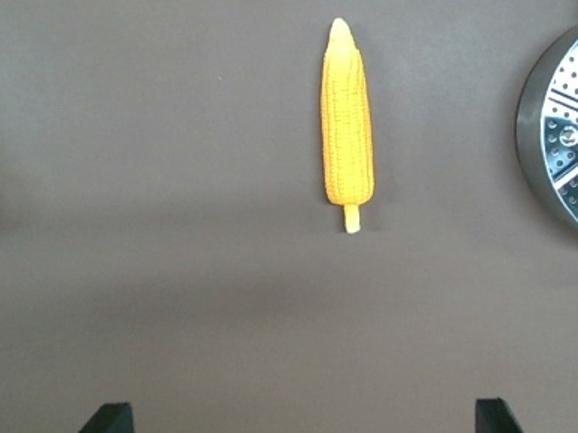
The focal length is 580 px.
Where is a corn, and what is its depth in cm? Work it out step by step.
Pixel: (346, 117)
Opposite edges: (340, 20), (352, 232)
Apparent span = sqrt((352 - 340)^2 + (232 - 20)^2) = 212 px
Physical span ≈ 21.0 cm
Distance from the camera = focal length * physical span / apparent span = 580 * 21.0 / 212 = 57.5 cm
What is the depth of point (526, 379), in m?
0.627
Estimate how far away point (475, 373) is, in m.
0.626
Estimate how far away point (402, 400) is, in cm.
63.1
